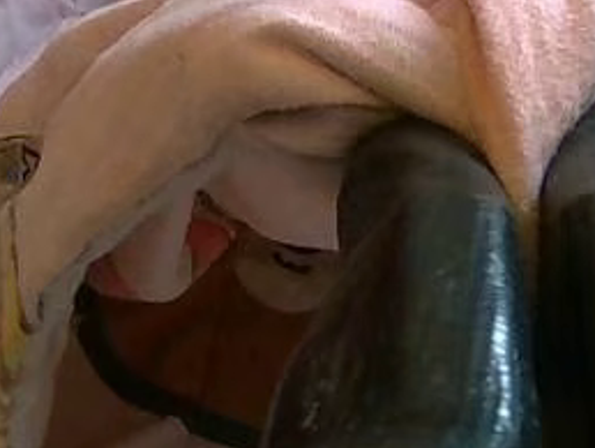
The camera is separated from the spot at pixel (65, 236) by 11.9 cm.
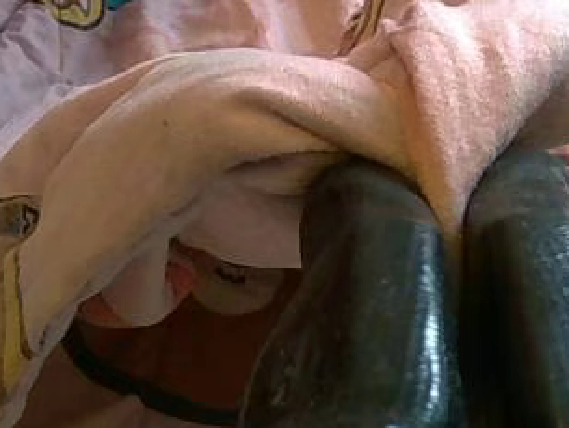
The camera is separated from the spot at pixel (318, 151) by 8.3 cm.
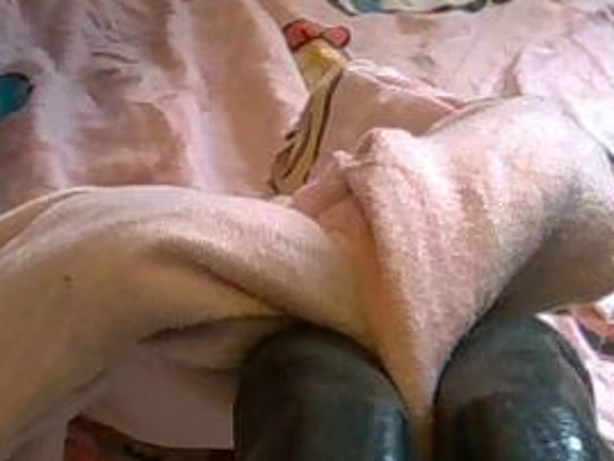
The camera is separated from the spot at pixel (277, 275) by 8.2 cm.
